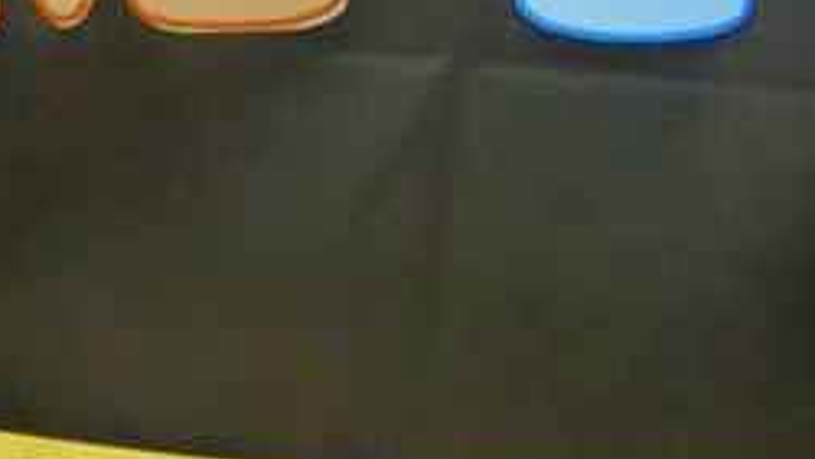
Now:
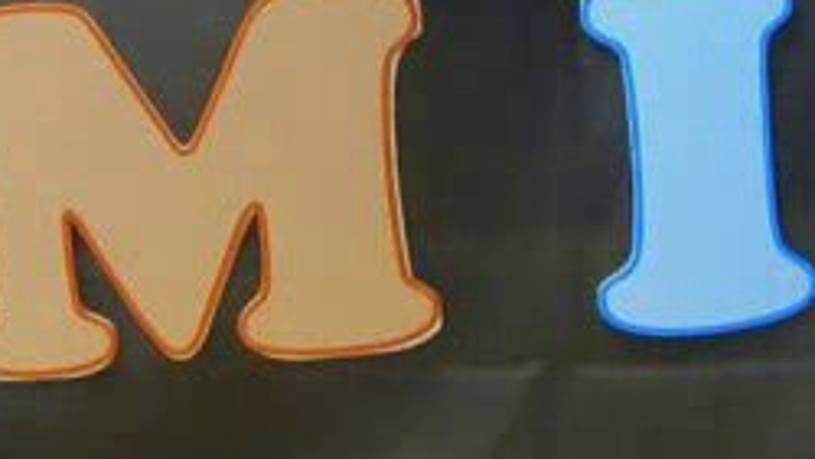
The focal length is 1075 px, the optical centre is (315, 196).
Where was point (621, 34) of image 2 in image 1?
out of view
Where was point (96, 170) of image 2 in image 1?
out of view
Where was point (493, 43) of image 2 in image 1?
out of view
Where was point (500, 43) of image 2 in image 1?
out of view
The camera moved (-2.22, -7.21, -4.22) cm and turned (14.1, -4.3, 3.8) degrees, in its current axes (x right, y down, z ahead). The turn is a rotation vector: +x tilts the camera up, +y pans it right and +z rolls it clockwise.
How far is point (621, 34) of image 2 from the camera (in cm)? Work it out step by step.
Same point in image 1: out of view, so can't triangulate
Depth ≈ 72.0 cm
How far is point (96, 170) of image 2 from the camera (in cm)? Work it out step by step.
Same point in image 1: out of view, so can't triangulate
Depth ≈ 76.5 cm
